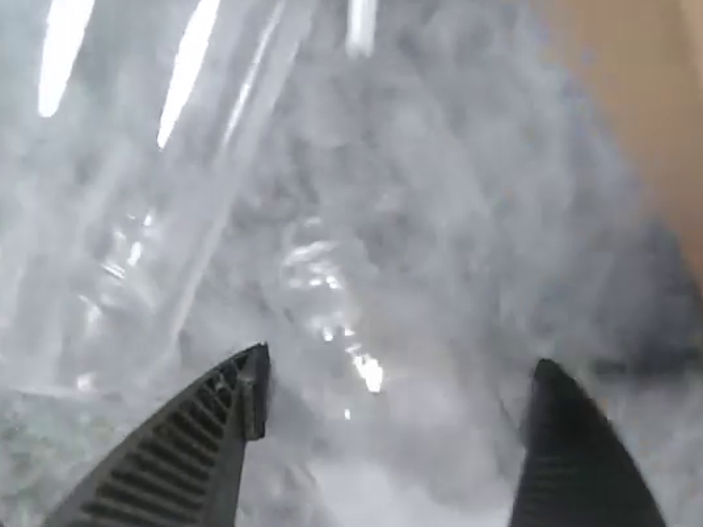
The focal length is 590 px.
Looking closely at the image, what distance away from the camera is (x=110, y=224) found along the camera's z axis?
0.124 m

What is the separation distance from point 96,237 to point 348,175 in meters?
0.055

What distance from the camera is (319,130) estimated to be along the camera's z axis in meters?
0.115

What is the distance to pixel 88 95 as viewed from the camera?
11.3cm

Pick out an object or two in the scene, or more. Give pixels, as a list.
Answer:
- clear bottle [154, 181]

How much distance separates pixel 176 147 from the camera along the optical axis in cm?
11.7

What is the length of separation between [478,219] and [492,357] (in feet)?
0.111

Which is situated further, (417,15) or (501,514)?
(501,514)

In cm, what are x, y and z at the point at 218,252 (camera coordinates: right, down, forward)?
(-2.9, -0.2, 12.6)

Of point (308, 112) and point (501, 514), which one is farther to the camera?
point (501, 514)

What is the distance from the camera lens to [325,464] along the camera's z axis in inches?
5.93

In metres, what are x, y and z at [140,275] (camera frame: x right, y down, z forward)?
(-0.046, 0.003, 0.128)

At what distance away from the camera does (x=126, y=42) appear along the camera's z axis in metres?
0.109

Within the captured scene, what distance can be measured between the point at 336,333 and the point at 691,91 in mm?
84

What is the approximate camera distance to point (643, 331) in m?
0.132

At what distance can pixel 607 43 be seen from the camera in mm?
108

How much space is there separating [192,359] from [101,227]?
0.120 ft
